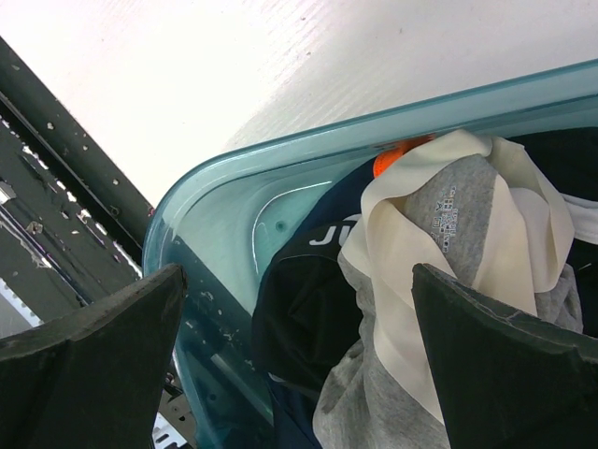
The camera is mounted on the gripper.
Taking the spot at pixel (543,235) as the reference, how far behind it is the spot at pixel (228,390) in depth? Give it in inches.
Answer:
Approximately 6.7 inches
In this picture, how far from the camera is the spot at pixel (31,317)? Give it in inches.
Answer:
Approximately 14.2 inches
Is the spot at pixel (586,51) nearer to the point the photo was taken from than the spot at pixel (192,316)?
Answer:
Yep
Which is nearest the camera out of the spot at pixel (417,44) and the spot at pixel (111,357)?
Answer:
The spot at pixel (111,357)
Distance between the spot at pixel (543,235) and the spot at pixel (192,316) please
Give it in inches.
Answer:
Approximately 10.4 inches
